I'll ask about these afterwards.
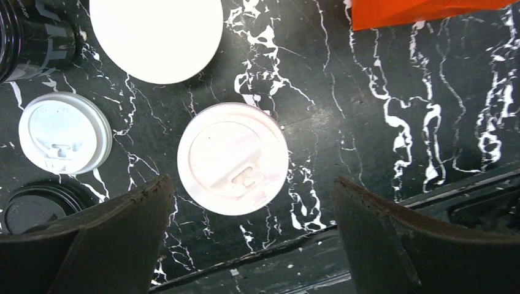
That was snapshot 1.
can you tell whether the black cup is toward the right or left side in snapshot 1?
left
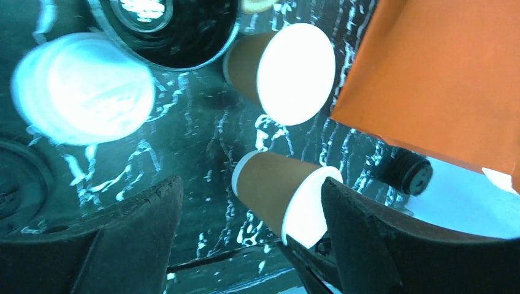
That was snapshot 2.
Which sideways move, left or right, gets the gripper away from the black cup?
right
